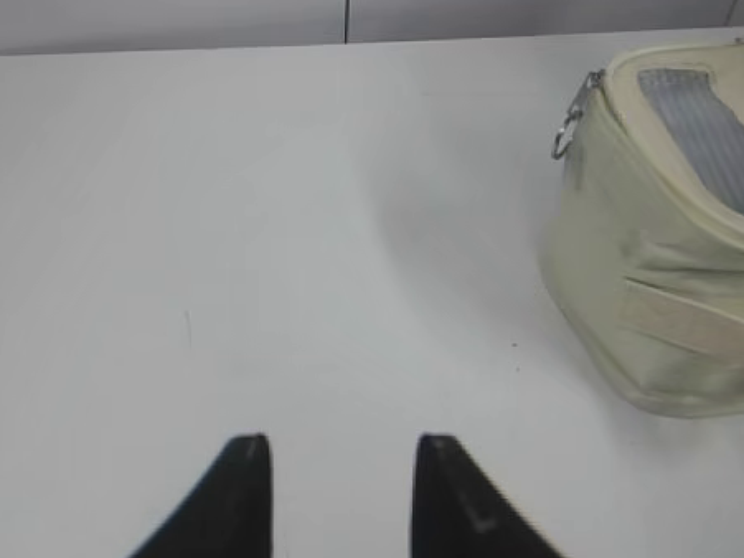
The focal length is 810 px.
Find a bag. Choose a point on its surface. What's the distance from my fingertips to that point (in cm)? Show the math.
Where the fingertips would meet: pixel (342, 508), depth ≈ 12.0 cm
Bag: pixel (695, 263), depth ≈ 37.6 cm
Ahead = object depth − fingertip depth = 37.6 − 12.0 = 25.6 cm
Right of the fingertips ≈ 16.8 cm
Down from the fingertips ≈ -3.8 cm
Straight-line distance = √(ahead² + right² + down²) = √(25.6² + 16.8² + (-3.8)²) = 30.9 cm
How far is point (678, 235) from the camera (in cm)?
37.2
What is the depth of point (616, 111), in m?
0.405
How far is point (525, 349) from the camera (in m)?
0.481
